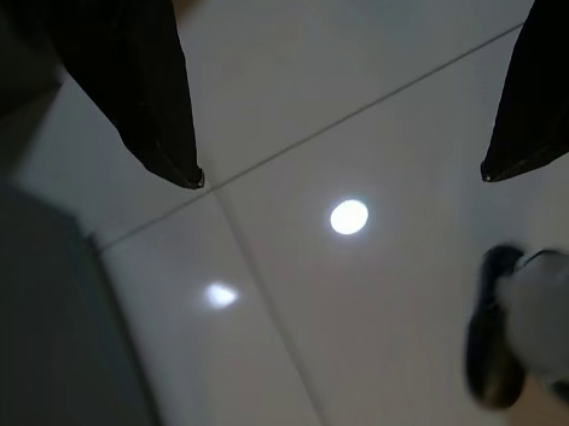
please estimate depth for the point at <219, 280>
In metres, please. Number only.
0.719
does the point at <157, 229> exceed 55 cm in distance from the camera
Yep
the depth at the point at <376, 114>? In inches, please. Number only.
28.8
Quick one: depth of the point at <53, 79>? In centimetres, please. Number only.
90.7
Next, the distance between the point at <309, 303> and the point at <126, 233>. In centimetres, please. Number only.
32.8
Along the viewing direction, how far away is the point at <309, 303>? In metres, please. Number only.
0.674
